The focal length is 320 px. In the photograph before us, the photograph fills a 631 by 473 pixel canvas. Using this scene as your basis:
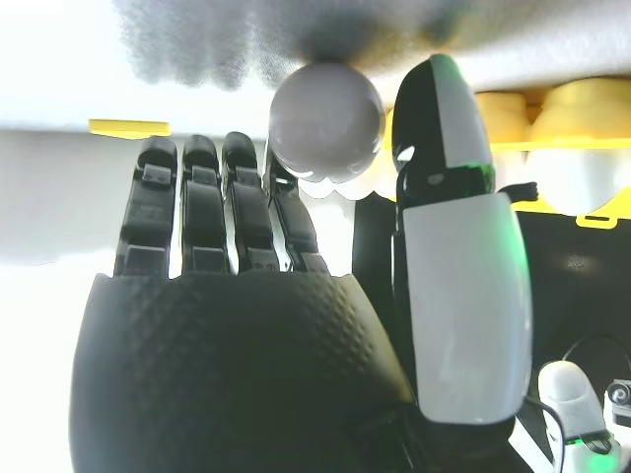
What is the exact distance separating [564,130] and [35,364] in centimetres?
44.1

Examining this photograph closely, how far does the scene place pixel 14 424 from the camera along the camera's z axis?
28.5 centimetres

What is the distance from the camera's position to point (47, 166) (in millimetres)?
267

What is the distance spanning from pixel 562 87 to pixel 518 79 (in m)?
0.021

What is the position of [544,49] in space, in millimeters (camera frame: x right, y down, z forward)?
(78, -70, 101)

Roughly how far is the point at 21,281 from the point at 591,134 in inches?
16.57

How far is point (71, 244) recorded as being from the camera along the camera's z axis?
298 mm

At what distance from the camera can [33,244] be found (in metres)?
0.278

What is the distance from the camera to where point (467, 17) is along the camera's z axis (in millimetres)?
85

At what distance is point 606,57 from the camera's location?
10.2 cm

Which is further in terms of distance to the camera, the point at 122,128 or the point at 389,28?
the point at 122,128

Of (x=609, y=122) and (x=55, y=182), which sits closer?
(x=609, y=122)

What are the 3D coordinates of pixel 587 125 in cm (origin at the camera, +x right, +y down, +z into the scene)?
(10.6, -5.1, 11.7)

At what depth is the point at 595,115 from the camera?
116 millimetres

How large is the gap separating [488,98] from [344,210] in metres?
0.355

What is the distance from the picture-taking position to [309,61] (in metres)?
0.119

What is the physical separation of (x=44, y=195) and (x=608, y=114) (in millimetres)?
394

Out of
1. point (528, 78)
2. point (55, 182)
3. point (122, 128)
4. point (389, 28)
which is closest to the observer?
point (389, 28)

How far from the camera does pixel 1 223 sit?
25.9 cm

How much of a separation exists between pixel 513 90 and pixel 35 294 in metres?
0.405

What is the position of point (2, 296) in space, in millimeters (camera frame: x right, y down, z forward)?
(-288, 39, 270)

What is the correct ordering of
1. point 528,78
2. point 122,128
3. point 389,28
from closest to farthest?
point 389,28
point 528,78
point 122,128

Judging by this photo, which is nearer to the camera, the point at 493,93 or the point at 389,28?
the point at 389,28
